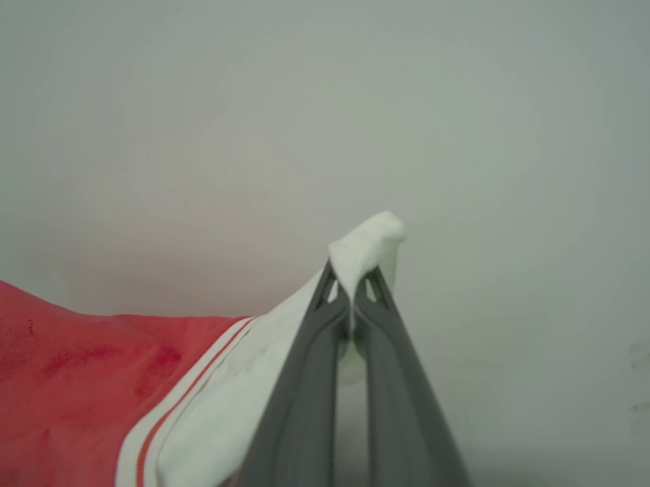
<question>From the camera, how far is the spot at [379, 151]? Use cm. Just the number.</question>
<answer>28.5</answer>
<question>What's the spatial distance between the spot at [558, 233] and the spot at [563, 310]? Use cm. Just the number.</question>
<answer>9.2</answer>
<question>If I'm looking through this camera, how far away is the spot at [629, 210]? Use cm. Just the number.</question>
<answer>27.1</answer>
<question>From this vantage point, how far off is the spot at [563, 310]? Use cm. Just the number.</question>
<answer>32.6</answer>
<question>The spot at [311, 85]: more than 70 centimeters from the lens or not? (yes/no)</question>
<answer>no</answer>
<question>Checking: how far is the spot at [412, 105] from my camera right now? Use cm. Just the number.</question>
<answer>26.5</answer>
